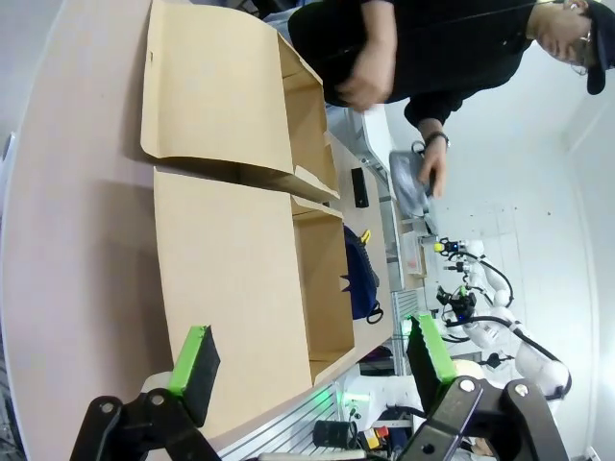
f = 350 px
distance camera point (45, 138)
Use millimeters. 224 millimeters, roughly.
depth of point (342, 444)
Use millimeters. Depth: 815 millimeters.
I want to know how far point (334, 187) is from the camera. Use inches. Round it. Point (334, 187) sits about 24 inches away.
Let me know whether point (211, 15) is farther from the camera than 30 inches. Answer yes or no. No.
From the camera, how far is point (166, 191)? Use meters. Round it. It's 0.27 meters away.
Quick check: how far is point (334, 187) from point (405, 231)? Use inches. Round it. I'd say 71 inches.
